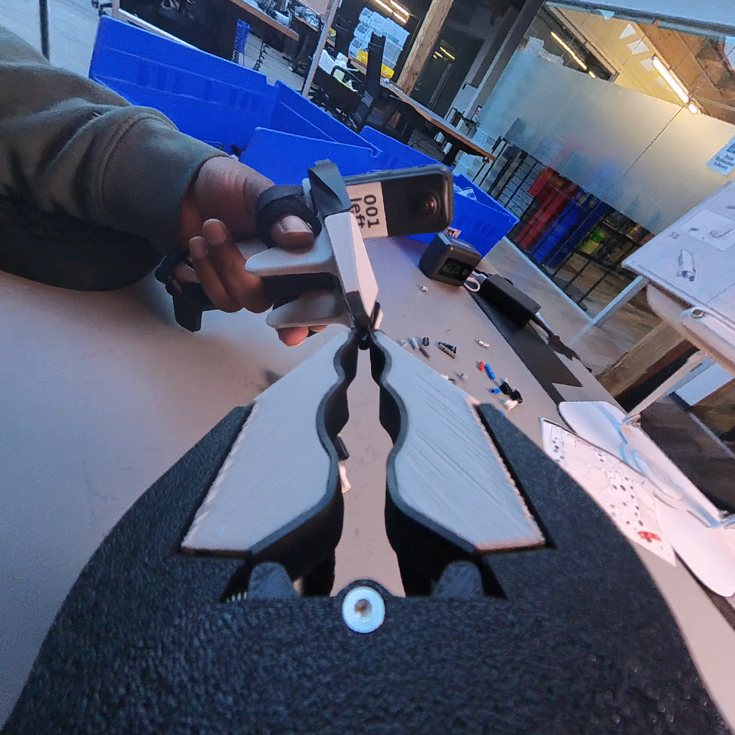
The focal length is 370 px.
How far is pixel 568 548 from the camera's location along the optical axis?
63 mm

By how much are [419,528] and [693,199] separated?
4682 mm

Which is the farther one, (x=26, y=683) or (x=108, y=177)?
(x=108, y=177)

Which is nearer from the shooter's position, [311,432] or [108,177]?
[311,432]

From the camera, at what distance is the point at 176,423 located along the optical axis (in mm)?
215

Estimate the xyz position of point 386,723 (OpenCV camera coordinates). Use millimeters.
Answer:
(2, 40, 41)

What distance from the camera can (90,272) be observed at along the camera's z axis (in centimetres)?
25.3

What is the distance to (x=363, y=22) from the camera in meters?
4.670

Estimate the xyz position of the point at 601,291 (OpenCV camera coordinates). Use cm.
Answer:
(293.5, -93.8, 464.9)

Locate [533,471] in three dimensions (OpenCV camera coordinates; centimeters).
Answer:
(3.5, 2.2, 7.7)

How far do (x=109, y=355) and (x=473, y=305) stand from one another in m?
0.485

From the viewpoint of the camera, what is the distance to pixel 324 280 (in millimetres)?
223

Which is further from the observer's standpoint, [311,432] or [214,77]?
[214,77]

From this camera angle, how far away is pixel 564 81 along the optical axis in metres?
4.607

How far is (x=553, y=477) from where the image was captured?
76 mm

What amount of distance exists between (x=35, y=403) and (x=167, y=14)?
3190mm

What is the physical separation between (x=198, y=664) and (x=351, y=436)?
0.224m

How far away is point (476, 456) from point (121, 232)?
1.038 feet

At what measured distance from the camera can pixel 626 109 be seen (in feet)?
12.946

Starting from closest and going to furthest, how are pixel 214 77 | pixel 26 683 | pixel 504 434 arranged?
pixel 504 434
pixel 26 683
pixel 214 77

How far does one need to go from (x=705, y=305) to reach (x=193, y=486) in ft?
1.577

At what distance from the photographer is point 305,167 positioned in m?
0.447

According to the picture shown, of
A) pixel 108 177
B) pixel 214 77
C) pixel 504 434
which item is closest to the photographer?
pixel 504 434
